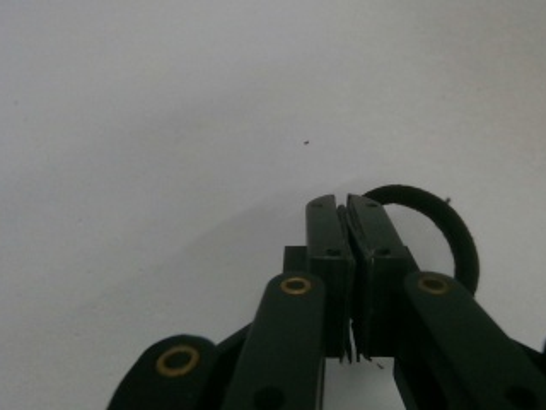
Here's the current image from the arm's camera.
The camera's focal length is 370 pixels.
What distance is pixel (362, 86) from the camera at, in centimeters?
16.0 centimeters

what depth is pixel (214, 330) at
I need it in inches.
4.5 inches

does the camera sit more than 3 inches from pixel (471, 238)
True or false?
True

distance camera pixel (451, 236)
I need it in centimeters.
11.5 centimeters

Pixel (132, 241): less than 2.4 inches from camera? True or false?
False

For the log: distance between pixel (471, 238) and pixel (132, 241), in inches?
4.5 inches

